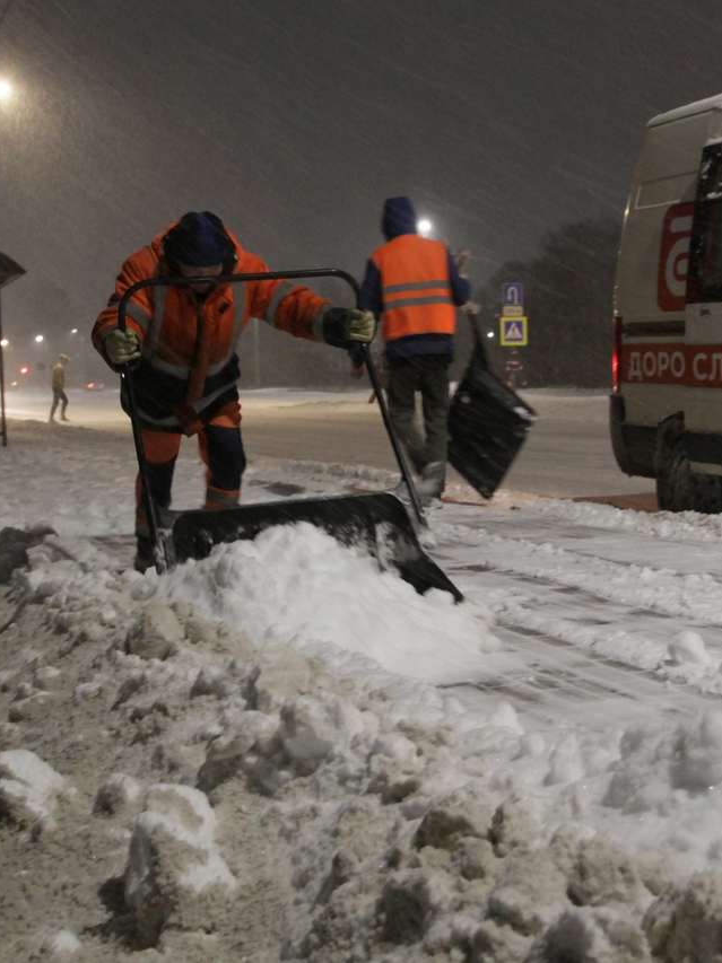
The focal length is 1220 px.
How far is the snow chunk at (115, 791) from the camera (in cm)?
319.7
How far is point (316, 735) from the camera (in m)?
3.117
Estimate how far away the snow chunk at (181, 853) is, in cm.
270.5
